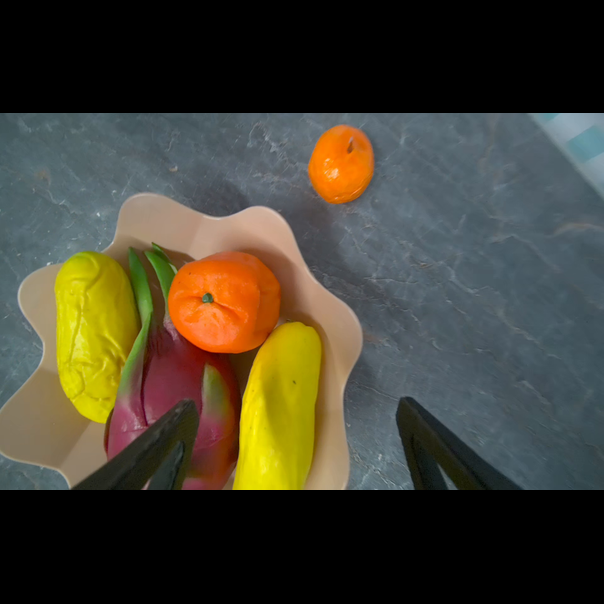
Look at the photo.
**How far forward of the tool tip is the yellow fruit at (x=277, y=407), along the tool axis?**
23 millimetres along the approach axis.

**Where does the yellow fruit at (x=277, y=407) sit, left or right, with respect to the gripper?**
Looks like left.

